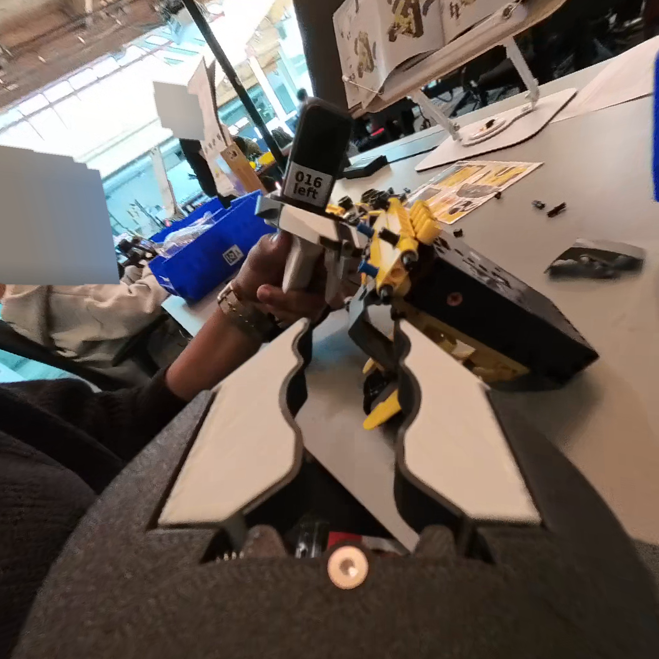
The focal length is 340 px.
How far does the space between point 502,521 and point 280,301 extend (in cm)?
25.4

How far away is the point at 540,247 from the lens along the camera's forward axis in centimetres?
27.5

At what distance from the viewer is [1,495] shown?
201 millimetres

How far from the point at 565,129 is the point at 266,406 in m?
0.54

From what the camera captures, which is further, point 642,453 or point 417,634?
point 642,453

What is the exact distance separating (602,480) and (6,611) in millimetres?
281

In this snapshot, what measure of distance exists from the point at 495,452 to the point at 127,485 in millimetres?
79

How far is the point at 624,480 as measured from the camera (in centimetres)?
12.7

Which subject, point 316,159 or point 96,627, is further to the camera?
point 316,159

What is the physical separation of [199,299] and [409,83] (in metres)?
0.56

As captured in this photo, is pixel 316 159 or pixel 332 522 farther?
pixel 316 159

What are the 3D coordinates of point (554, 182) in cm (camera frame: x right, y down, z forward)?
(23.7, -15.1, 34.4)

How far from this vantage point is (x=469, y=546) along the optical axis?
5.9 cm

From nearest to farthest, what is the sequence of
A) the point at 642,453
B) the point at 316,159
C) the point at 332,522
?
the point at 642,453
the point at 332,522
the point at 316,159

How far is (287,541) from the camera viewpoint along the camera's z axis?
195mm

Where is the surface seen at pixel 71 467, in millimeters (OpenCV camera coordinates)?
(-210, 116, 288)

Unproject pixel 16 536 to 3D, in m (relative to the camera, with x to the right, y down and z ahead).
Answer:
(-0.168, 0.113, 0.189)

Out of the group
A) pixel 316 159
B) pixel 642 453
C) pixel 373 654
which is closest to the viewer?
pixel 373 654

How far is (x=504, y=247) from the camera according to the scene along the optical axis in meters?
0.30

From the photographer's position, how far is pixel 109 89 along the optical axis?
5612 millimetres

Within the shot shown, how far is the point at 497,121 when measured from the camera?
56.1 cm

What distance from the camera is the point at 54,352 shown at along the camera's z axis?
119.2 cm

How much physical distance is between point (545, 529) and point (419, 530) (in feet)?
0.09
